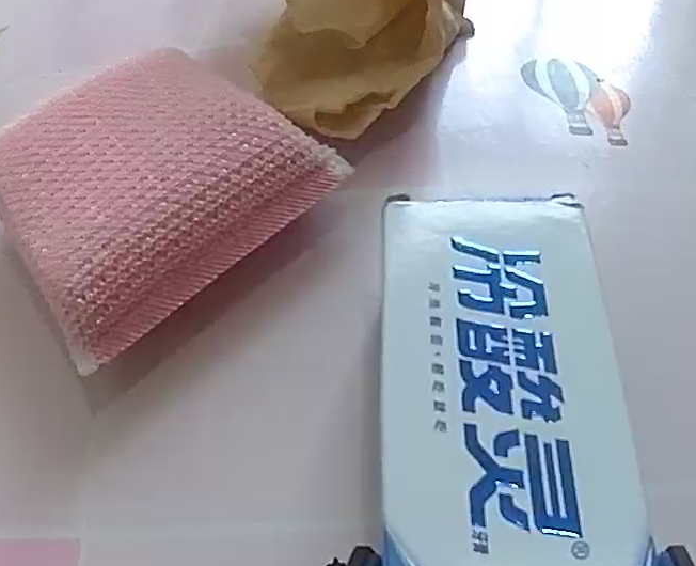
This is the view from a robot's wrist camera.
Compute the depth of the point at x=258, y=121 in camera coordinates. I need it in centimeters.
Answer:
18 centimeters
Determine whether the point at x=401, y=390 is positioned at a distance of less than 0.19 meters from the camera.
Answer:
yes
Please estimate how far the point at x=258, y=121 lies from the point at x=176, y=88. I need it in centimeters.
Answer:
4 centimeters
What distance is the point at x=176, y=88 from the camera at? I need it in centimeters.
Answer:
20 centimeters
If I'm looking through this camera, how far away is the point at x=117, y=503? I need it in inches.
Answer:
6 inches
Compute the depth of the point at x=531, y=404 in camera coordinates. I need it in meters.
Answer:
0.12 meters
